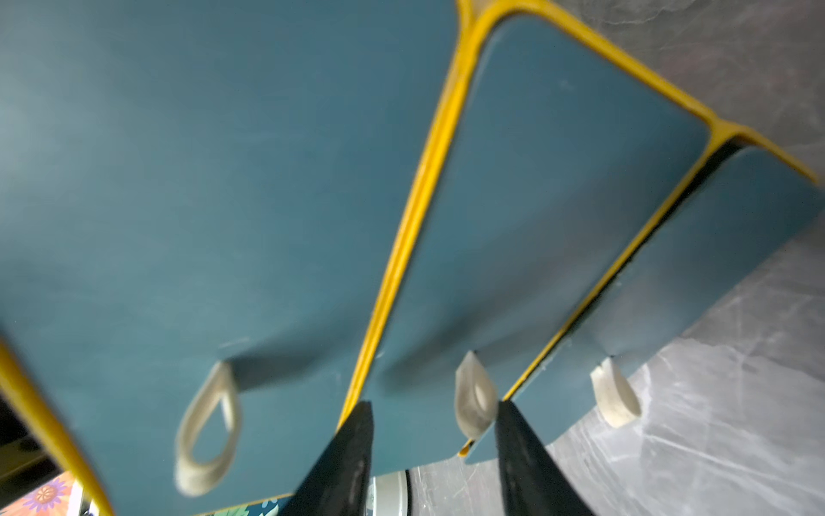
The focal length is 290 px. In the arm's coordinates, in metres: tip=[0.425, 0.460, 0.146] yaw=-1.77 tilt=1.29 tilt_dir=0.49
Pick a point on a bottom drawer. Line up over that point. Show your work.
Bottom drawer: at (616, 393)
Going straight down, the gripper lands at: (662, 403)
Error right in the image ≈ 0.013 m, ignoring height (the point only appears left of the landing spot because of the viewpoint)
Error up in the image ≈ 0.006 m
Image right, in the arm's axes = (cos(yaw), sin(yaw)) = (cos(-1.77), sin(-1.77)) = (-0.198, -0.980)
Image up, in the arm's axes = (-sin(yaw), cos(yaw)) = (0.980, -0.198)
Move = error right × image right + error up × image up = 0.013 × (-0.198, -0.980) + 0.006 × (0.980, -0.198) = (0.003, -0.014) m
New position = tip + move = (0.425, 0.460) + (0.003, -0.014) = (0.428, 0.446) m
Distance to move = √(0.003² + (-0.014)²) = 0.014 m
Lined up before moving (within 0.02 m)? 0.014 < 0.02, so yes
